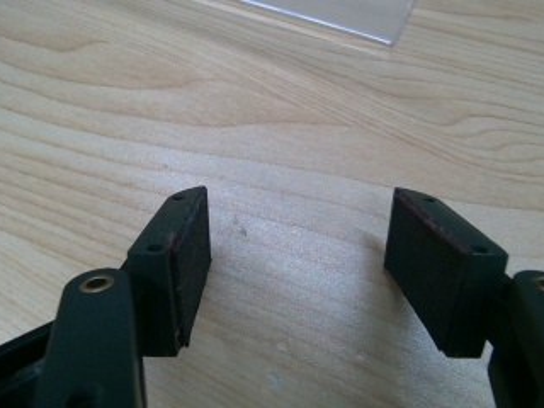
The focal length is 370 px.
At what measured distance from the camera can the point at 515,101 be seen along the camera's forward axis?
0.481 ft

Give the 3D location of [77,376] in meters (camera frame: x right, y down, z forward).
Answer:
(-0.025, 0.022, 0.046)

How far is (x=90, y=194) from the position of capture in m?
0.125

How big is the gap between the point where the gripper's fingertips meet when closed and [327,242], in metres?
0.012

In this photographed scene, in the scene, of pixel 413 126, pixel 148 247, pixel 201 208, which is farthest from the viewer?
pixel 413 126

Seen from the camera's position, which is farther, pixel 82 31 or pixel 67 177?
pixel 82 31

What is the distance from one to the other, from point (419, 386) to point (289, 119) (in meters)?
0.097

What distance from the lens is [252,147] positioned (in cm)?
13.4

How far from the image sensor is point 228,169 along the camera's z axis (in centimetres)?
13.0

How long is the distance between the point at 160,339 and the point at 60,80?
0.128 metres

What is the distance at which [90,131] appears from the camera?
0.137 m

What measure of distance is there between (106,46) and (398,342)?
16.2cm

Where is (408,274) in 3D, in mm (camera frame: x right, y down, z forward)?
(32, 17, 87)

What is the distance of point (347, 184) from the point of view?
127 mm

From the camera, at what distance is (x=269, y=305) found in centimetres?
10.7

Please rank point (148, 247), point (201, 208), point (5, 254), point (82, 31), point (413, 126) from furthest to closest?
point (82, 31) > point (413, 126) > point (5, 254) > point (201, 208) > point (148, 247)

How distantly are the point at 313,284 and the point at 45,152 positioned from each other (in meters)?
0.107

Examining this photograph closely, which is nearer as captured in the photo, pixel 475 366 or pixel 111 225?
pixel 475 366

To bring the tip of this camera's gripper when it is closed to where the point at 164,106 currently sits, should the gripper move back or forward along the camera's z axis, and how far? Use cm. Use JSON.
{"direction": "forward", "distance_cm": 3.1}

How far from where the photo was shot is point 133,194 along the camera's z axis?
0.125m

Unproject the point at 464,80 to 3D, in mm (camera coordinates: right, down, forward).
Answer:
(79, -51, 152)

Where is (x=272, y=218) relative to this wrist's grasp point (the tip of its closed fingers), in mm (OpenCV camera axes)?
(-8, -2, 8)

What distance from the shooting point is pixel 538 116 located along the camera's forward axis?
143 millimetres

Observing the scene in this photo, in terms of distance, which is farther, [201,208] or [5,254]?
[5,254]

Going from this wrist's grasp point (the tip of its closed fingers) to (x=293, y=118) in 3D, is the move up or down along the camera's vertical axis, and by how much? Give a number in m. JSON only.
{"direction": "up", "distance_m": 0.039}

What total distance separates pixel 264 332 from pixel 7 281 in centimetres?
7.9

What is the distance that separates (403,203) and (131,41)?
13.8cm
